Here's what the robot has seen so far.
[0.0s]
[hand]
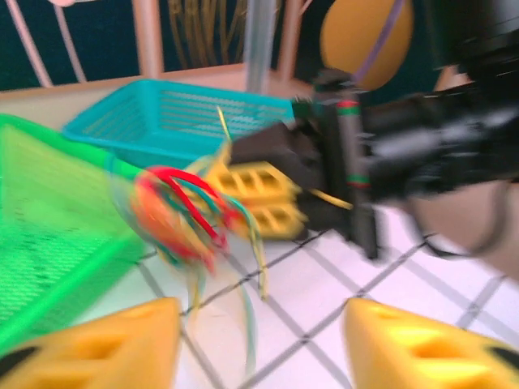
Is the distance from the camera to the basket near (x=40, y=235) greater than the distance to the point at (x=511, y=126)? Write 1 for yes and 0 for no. 1
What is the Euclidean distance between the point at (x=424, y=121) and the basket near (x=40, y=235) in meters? 0.458 m
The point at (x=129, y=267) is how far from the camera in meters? 0.382 m
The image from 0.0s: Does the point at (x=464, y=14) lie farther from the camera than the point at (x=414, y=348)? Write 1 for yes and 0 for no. 1
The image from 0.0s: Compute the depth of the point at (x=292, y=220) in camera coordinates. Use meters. 0.171 m
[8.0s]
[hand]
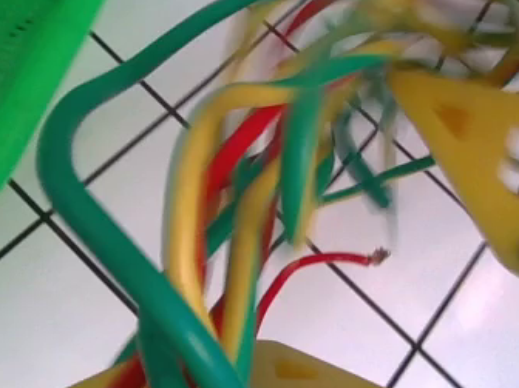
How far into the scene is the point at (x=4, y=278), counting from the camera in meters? 0.306 m
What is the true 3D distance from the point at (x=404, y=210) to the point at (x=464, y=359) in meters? 0.095 m
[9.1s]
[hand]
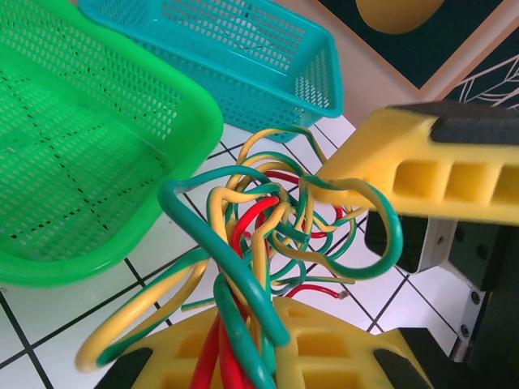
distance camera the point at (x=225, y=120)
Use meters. 0.485 m
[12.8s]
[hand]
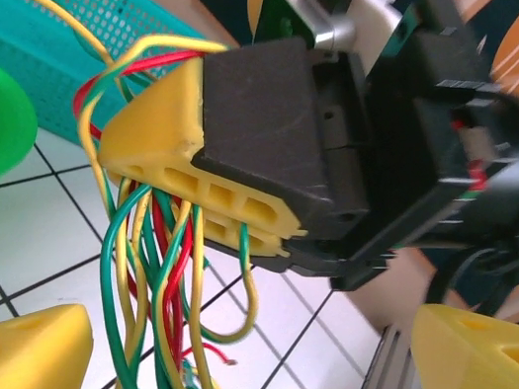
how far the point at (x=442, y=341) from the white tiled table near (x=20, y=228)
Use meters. 0.353 m
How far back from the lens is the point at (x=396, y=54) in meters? 0.115 m
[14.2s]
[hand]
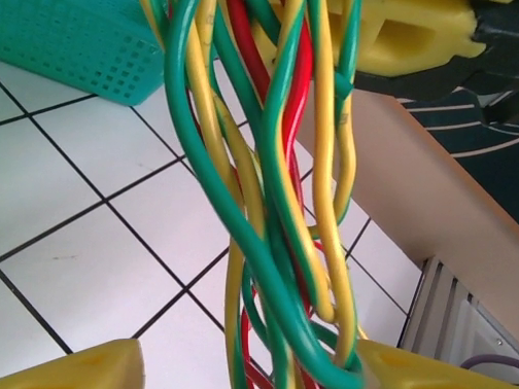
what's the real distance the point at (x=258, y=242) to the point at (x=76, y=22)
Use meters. 0.313 m
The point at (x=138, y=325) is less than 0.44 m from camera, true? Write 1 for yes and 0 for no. 1
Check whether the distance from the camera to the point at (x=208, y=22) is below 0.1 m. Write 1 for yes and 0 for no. 1
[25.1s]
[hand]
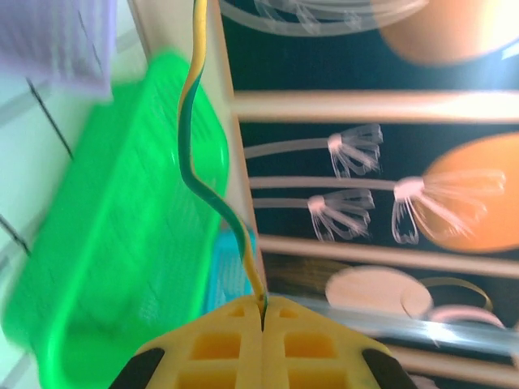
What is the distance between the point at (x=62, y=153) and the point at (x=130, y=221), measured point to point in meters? 0.144 m
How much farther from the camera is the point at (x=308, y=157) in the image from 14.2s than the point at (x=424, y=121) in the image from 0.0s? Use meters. 0.391 m
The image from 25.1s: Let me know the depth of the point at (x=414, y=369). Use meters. 0.765 m
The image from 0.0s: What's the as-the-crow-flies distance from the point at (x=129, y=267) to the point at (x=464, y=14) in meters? 0.383 m
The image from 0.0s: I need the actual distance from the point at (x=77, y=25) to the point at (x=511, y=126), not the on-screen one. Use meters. 0.603 m
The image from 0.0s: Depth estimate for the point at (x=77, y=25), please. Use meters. 0.515 m
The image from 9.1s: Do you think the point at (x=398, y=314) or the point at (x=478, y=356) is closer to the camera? The point at (x=478, y=356)
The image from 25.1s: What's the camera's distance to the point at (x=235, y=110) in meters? 0.544 m
